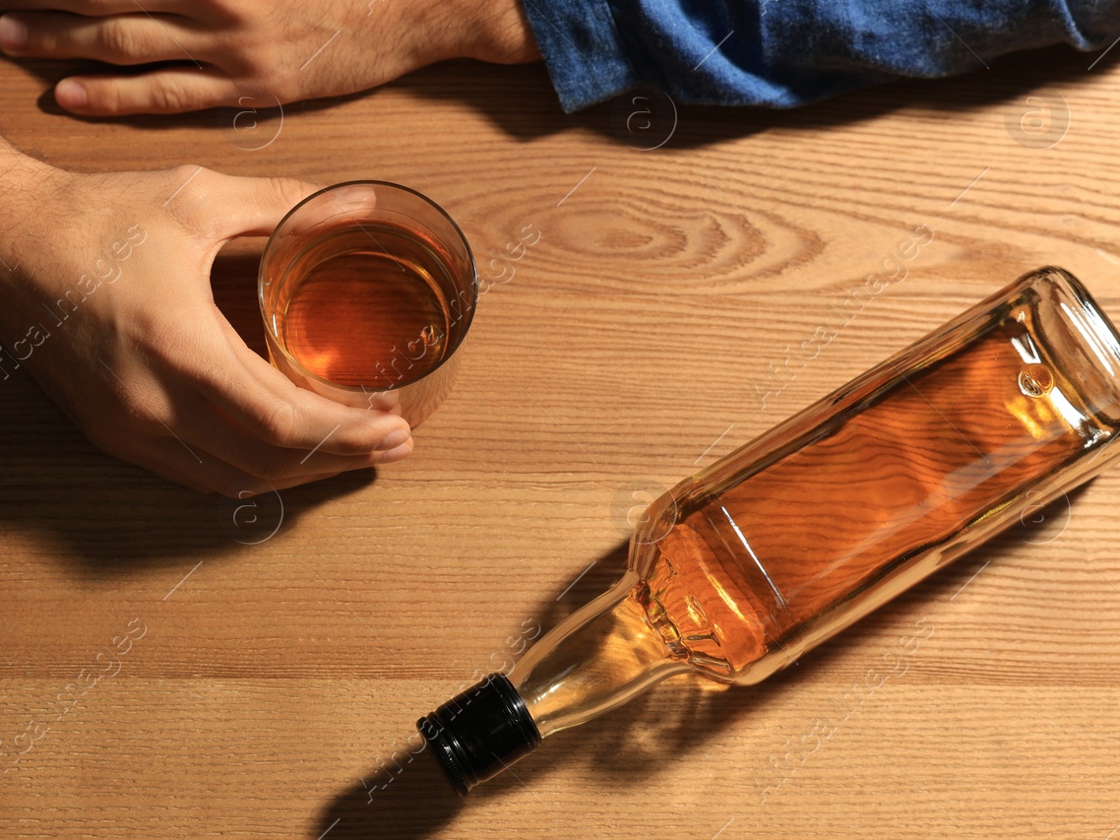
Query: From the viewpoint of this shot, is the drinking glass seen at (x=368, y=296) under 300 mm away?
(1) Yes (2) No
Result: 2
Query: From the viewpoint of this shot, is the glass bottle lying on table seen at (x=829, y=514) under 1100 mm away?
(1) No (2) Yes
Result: 2
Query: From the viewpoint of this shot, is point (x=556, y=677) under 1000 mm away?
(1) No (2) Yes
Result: 2
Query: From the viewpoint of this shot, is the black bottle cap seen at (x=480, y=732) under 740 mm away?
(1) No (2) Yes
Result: 2
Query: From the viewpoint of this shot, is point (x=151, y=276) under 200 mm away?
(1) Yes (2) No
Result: 2
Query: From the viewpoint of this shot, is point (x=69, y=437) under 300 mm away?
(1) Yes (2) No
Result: 2
